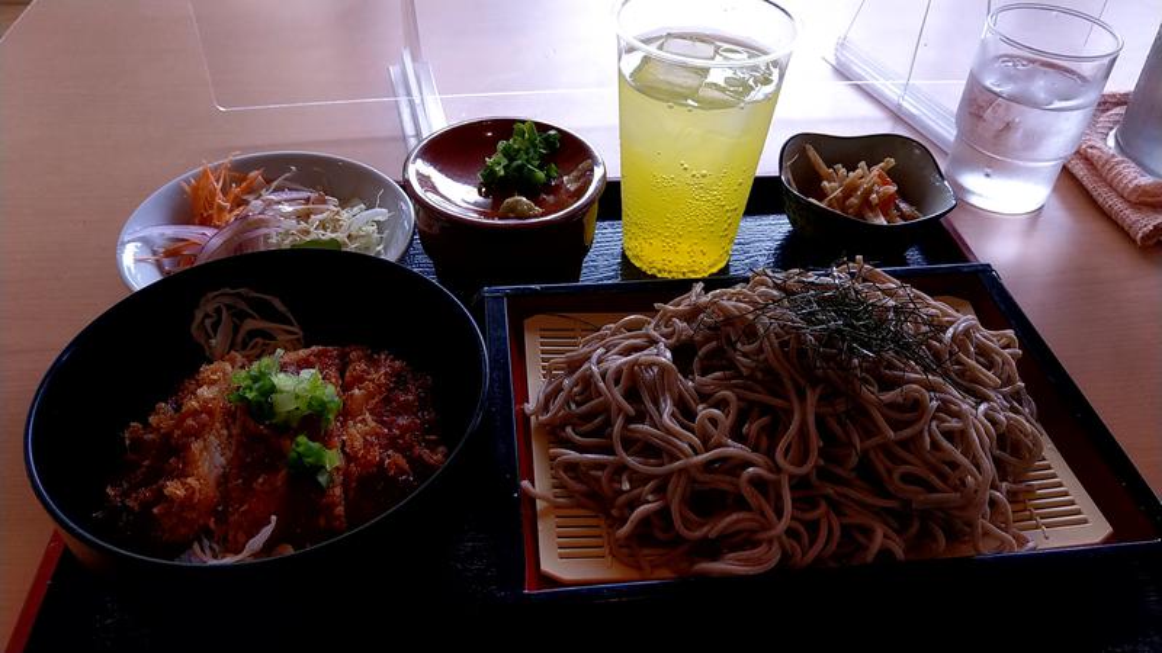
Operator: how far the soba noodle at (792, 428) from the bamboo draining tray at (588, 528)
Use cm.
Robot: Roughly 7.9 cm
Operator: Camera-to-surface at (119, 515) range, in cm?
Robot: Roughly 36.4 cm
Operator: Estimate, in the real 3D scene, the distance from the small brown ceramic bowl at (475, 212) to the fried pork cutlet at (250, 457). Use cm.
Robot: Roughly 15.4 cm
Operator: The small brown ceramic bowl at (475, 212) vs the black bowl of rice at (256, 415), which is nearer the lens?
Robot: The black bowl of rice
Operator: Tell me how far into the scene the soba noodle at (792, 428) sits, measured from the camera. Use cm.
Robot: Roughly 39.4 cm
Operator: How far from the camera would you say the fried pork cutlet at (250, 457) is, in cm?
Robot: Roughly 36.8 cm
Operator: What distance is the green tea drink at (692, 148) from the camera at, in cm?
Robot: Roughly 46.2 cm
